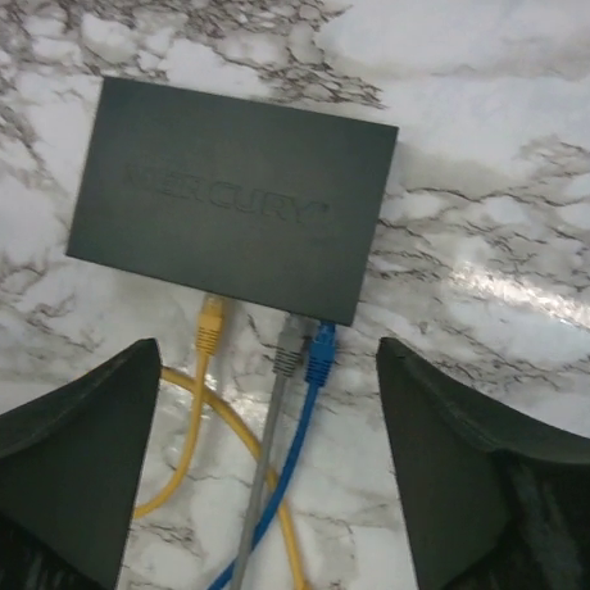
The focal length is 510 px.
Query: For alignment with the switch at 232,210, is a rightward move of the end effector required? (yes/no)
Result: no
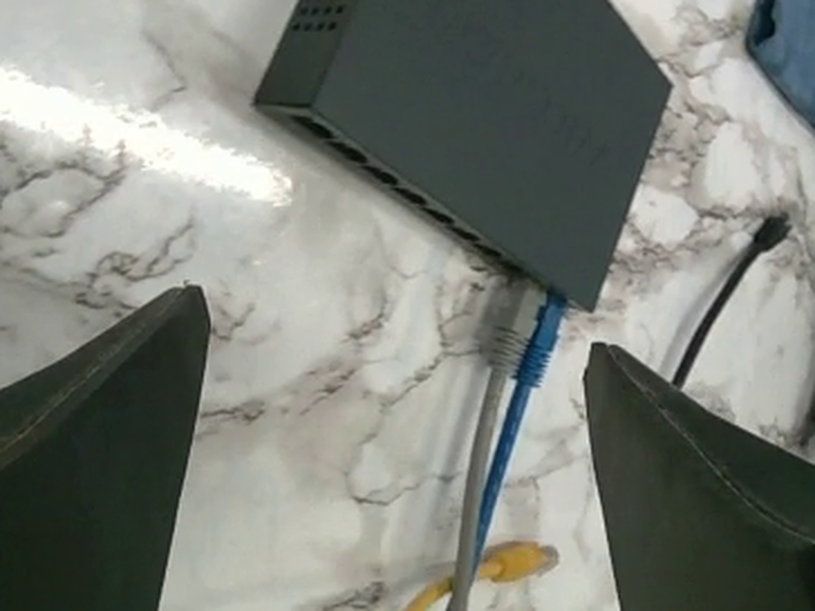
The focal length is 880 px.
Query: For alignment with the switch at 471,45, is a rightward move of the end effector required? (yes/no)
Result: yes
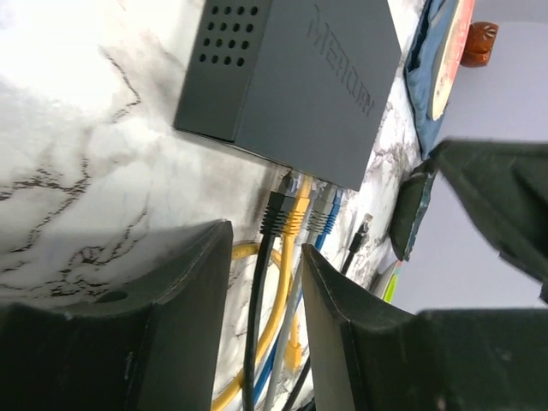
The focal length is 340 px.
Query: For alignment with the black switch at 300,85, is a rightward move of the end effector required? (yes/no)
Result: yes
